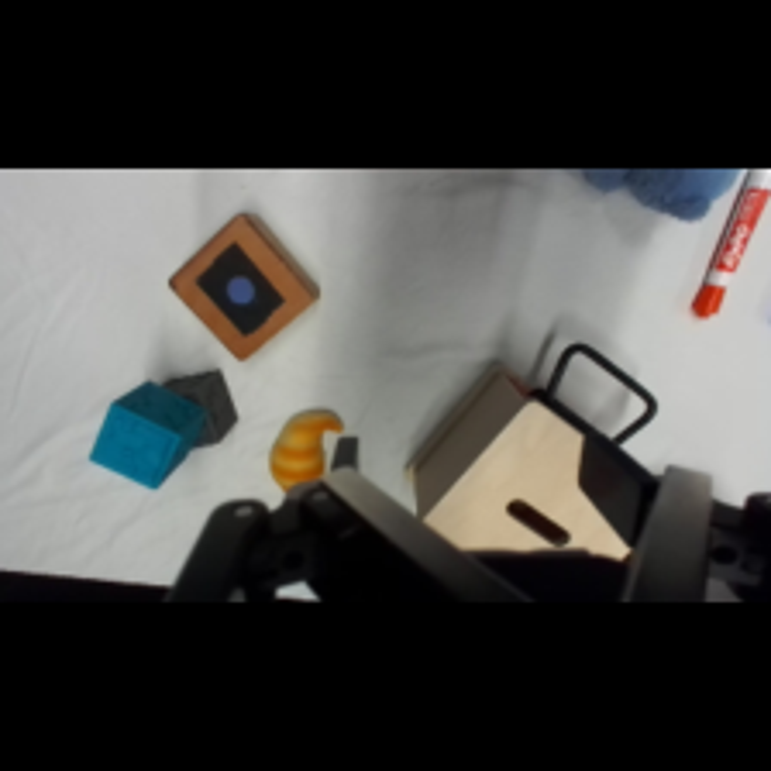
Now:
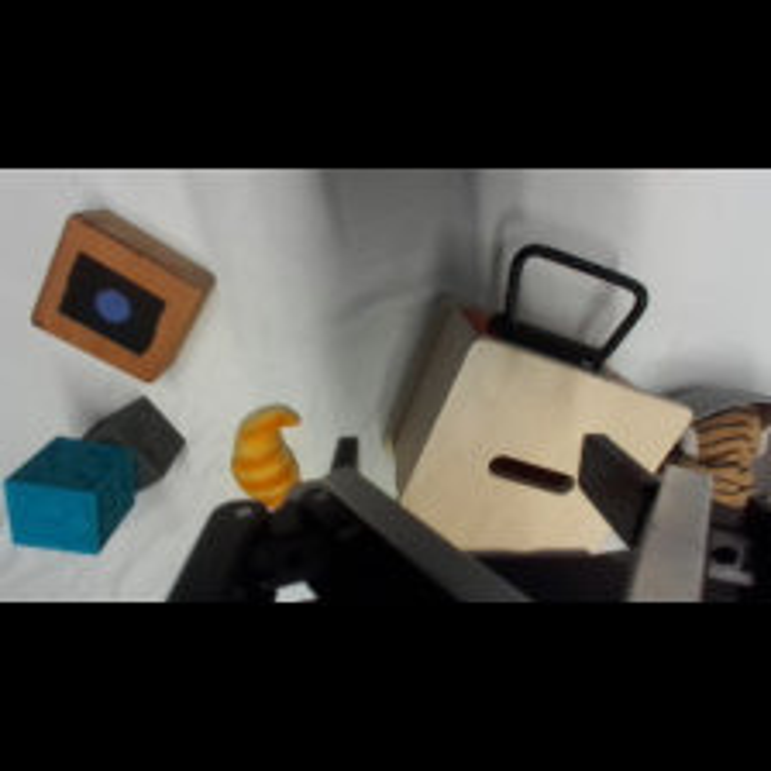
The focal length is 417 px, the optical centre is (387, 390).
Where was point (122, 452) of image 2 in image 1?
[198, 410]
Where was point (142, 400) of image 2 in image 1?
[217, 373]
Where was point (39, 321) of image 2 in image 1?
[175, 285]
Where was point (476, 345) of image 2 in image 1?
[530, 403]
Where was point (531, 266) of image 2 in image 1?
[575, 360]
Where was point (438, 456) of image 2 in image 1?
[471, 485]
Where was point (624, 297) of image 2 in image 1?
[637, 404]
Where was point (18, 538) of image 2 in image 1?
[95, 456]
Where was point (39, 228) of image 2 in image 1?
[198, 214]
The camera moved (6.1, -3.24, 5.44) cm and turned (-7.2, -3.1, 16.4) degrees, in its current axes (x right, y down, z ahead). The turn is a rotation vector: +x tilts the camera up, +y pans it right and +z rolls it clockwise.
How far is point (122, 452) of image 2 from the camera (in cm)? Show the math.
In image 1: (198, 410)
Lens distortion: small
Without the rotation = (198, 410) rotated by (7.2, 3.1, -16.4) degrees = (231, 406)
Shift in x = 231 − 122 = 109 px
Pixels from centre = 231 − 387 = -156 px
Depth = (focal length × move right − pixels from centre × move ahead) ÷ shift = (417 × 6.1 − (-156) × 5.44) ÷ 109 = (2543.7 − (-848.64)) ÷ 109 = 3392.34 ÷ 109 = 31.1 cm
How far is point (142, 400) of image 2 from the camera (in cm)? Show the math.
In image 1: (217, 373)
Lens distortion: small
Without the rotation = (217, 373) rotated by (7.2, 3.1, -16.4) degrees = (236, 367)
Shift in x = 236 − 142 = 94 px
Pixels from centre = 236 − 387 = -151 px
Depth = (focal length × move right − pixels from centre × move ahead) ÷ shift = (417 × 6.1 − (-151) × 5.44) ÷ 94 = (2543.7 − (-821.44)) ÷ 94 = 3365.14 ÷ 94 = 35.8 cm
